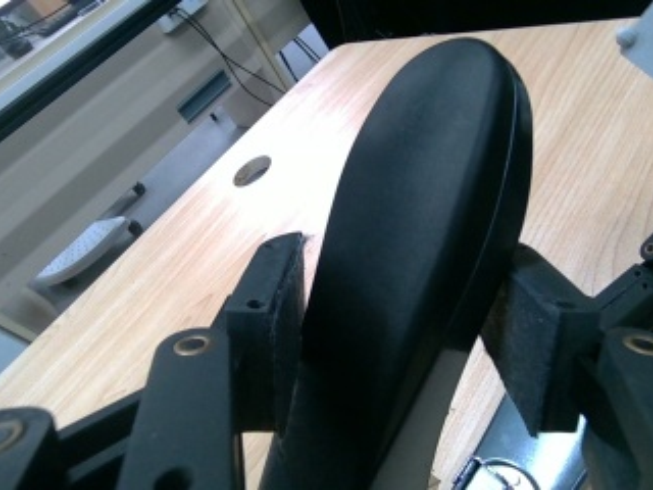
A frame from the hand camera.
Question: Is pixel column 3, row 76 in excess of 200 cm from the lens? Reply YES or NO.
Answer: NO

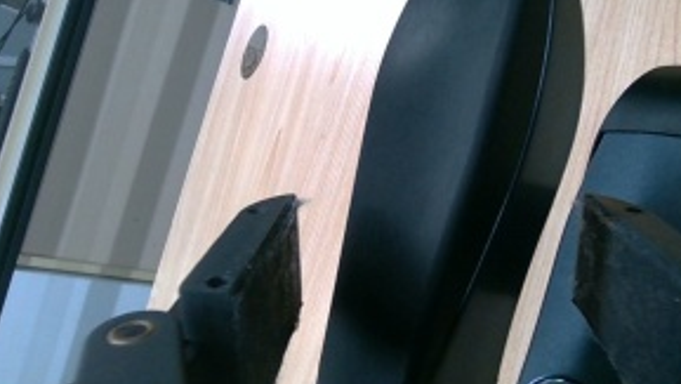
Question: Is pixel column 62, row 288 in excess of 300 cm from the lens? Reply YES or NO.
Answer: NO

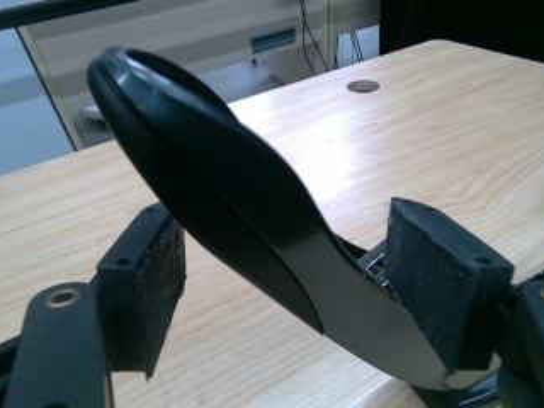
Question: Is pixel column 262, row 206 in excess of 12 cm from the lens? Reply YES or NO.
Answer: NO

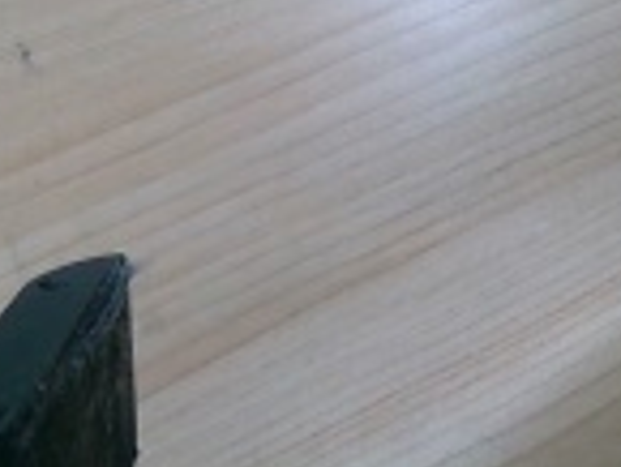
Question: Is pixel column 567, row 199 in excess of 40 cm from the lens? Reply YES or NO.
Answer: NO

